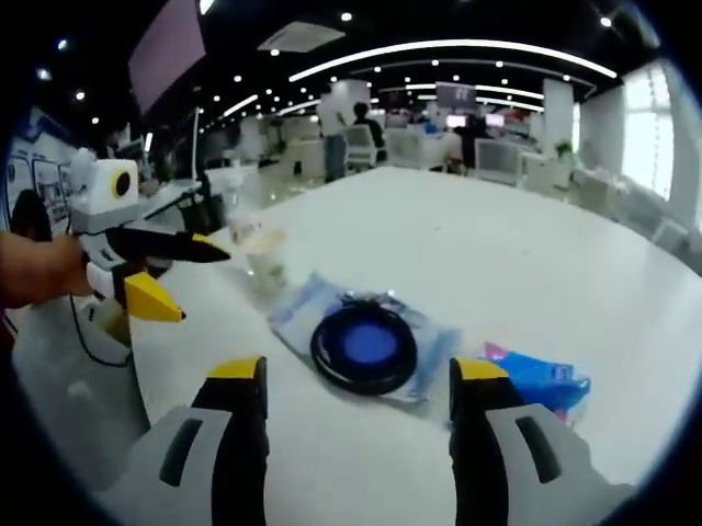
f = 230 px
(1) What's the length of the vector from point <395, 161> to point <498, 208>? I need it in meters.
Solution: 2.226 m
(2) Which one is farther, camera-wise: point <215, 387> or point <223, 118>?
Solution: point <223, 118>
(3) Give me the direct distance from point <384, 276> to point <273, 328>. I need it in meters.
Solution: 0.179 m
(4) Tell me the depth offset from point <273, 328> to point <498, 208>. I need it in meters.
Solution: 0.295 m
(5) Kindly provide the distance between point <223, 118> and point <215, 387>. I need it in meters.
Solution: 5.617 m
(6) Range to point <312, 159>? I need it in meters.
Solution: 4.283 m
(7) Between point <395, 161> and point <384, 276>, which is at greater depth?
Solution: point <395, 161>
